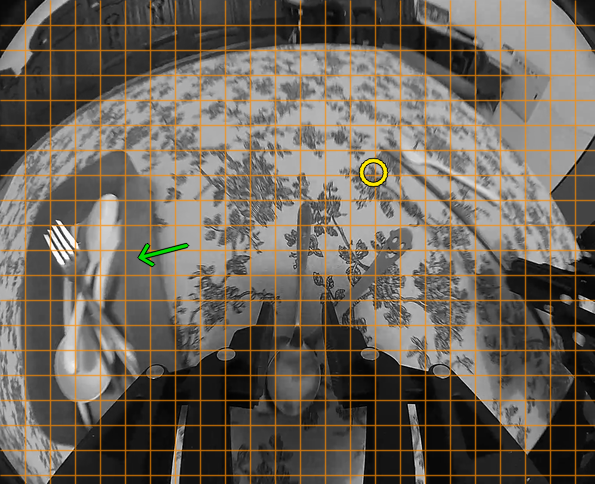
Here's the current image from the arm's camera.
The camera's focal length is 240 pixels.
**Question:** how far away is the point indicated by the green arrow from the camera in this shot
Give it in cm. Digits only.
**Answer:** 12.6

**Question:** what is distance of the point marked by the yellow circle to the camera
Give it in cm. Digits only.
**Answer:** 20.7

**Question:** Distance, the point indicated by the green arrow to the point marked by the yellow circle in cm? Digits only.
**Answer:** 20.1

